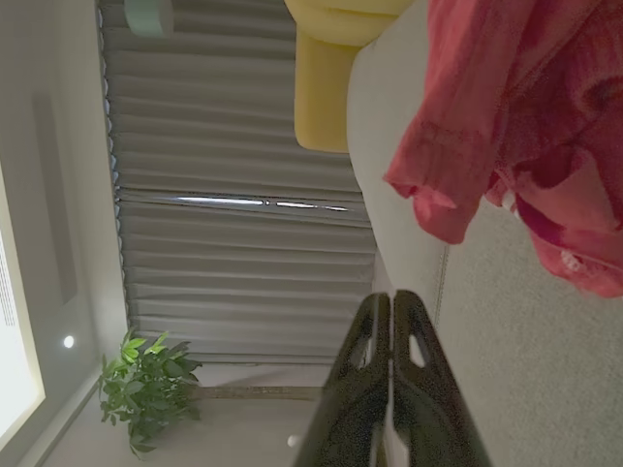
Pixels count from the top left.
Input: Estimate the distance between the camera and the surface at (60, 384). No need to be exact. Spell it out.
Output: Three hundred seventy-two centimetres.
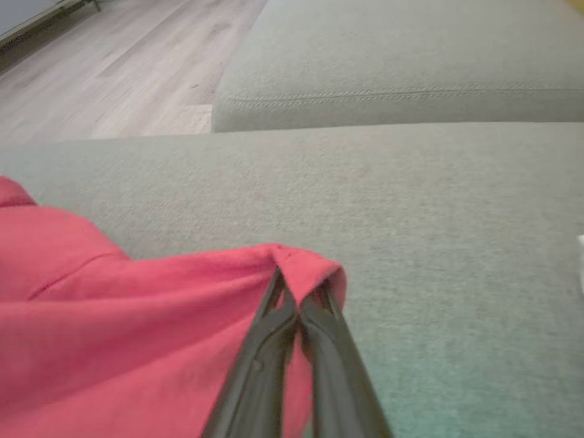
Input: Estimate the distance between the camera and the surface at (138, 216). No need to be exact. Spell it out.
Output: Twenty-three centimetres.
